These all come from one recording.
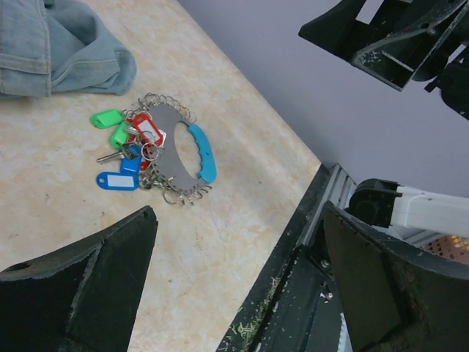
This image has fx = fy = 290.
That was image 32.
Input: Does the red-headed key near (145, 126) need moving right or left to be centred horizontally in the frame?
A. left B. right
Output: B. right
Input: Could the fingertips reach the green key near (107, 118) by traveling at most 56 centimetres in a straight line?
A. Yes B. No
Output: A. Yes
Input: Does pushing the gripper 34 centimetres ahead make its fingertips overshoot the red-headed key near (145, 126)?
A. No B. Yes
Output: B. Yes
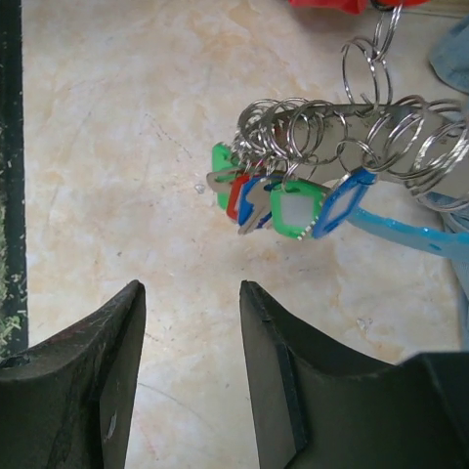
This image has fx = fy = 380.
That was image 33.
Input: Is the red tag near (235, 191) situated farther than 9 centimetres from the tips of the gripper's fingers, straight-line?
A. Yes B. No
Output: B. No
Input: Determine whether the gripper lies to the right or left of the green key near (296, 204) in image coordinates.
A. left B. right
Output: A. left
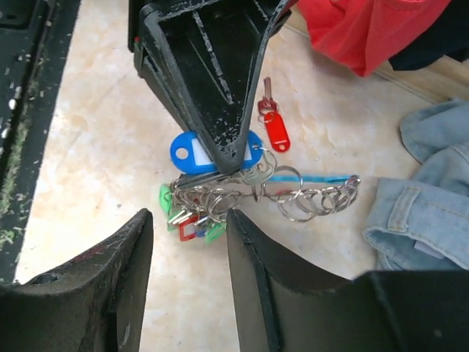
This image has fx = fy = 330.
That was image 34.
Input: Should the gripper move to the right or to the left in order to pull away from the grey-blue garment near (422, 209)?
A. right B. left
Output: B. left
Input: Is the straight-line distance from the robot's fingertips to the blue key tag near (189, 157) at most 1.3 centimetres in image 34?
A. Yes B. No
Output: B. No
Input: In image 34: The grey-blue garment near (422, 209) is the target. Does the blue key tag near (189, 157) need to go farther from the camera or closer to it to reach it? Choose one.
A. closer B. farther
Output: B. farther
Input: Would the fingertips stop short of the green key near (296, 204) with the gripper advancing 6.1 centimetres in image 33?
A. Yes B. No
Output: B. No
